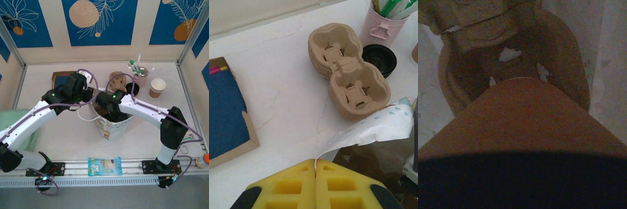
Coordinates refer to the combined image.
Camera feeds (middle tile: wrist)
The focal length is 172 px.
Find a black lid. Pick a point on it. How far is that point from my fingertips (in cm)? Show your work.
Where the fingertips would meet: at (315, 167), depth ~ 9.4 cm
Black lid: at (379, 59), depth ~ 42.2 cm
Ahead = object depth - fingertip depth = 42.2 - 9.4 = 32.8 cm
Right of the fingertips ~ 16.2 cm
Down from the fingertips ~ -14.5 cm
Distance = sqrt(ahead**2 + right**2 + down**2) = sqrt(32.8**2 + 16.2**2 + (-14.5)**2) = 39.4 cm
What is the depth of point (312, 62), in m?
0.38
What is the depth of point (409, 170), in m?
0.16
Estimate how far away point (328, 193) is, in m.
0.06
